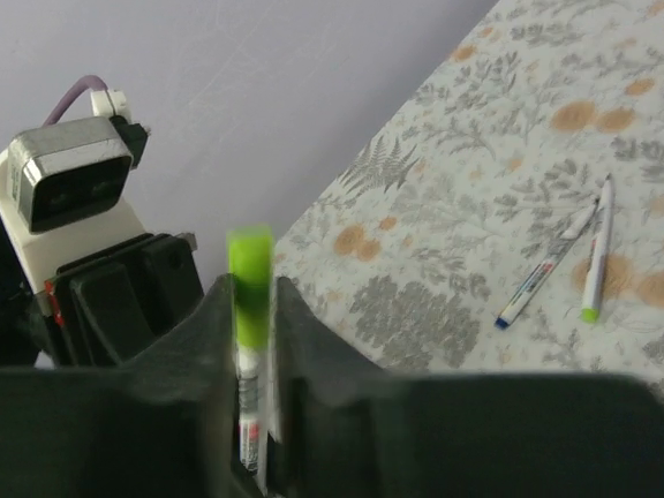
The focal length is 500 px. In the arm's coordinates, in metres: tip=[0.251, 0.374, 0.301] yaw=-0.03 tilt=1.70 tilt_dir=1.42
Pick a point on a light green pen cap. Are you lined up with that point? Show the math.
Light green pen cap: at (251, 325)
Where the gripper would land if lowered vertically: below the image
Error right in the image ≈ -0.002 m
Error up in the image ≈ -0.013 m (as if seen from straight overhead; perspective puts the point's pixel above the landing spot)
Image right, in the arm's axes = (cos(yaw), sin(yaw)) = (cos(-0.03), sin(-0.03)) = (1.000, -0.030)
Image up, in the arm's axes = (-sin(yaw), cos(yaw)) = (0.030, 1.000)
Move = error right * image right + error up * image up = -0.002 * (1.000, -0.030) + (-0.013) * (0.030, 1.000) = (-0.002, -0.013) m
Goal = tip + move = (0.251, 0.374) + (-0.002, -0.013) = (0.249, 0.361) m
Length of the move = sqrt((-0.002)^2 + (-0.013)^2) = 0.013 m
Lined up (within 0.02 m)? 0.013 < 0.02, so yes
